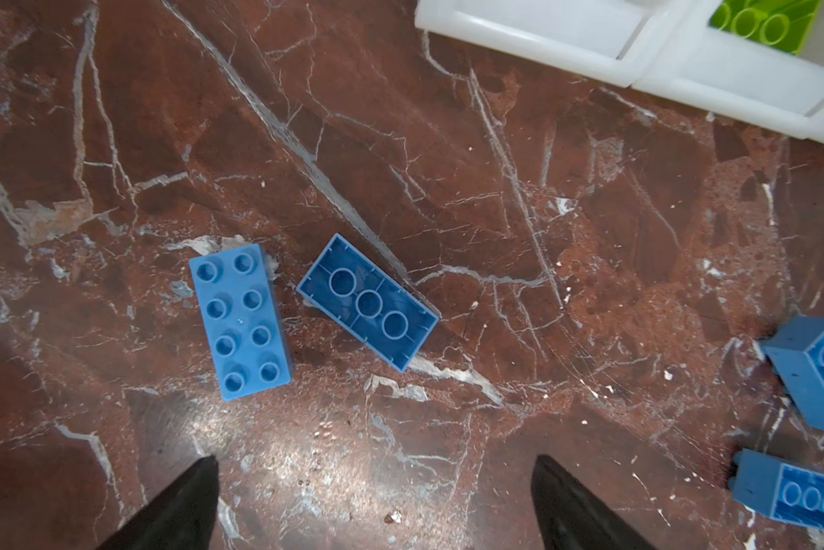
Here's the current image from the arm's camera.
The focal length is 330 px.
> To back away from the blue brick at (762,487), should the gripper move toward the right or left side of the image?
Left
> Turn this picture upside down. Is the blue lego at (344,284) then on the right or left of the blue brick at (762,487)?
Right
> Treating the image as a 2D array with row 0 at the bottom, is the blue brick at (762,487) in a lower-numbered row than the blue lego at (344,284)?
Yes
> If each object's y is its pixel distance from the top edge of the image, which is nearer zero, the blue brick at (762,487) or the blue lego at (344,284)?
The blue lego
